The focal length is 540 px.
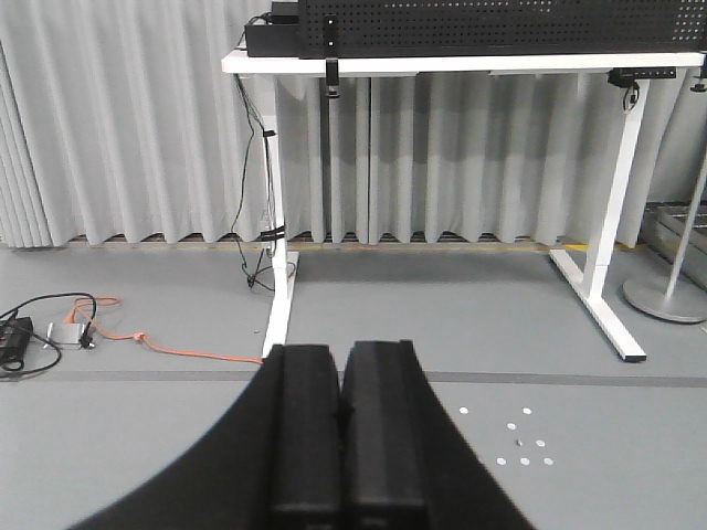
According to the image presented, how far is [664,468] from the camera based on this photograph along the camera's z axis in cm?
121.7

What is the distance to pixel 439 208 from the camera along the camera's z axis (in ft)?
7.105

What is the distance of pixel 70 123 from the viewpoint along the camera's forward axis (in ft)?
6.719

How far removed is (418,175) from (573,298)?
71.9 centimetres

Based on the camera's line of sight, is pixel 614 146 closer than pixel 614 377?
No

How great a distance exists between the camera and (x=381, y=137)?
6.731 feet

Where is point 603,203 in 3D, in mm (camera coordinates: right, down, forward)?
(812, -121, 1701)

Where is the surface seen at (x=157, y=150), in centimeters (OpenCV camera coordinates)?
(-69.7, -35.0, 208.6)

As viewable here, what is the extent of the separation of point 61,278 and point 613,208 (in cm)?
191.3

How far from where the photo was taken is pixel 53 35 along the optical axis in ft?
6.328

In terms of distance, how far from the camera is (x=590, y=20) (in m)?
1.260

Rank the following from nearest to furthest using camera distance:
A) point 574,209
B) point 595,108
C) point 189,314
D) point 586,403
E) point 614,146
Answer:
point 586,403, point 614,146, point 189,314, point 595,108, point 574,209

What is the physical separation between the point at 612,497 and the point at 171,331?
4.115 feet

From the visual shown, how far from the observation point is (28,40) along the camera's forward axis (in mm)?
1913

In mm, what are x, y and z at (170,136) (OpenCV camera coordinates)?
(-650, -407, 2098)

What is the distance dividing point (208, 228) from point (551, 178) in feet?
4.441

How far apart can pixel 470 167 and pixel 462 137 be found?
0.117 meters

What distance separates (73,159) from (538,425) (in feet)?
6.027

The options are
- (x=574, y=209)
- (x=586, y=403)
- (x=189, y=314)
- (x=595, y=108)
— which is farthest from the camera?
(x=574, y=209)

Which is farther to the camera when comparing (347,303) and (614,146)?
(347,303)

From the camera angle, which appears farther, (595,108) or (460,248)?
(460,248)

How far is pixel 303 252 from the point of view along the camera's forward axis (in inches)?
87.41

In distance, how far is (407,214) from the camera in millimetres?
2175
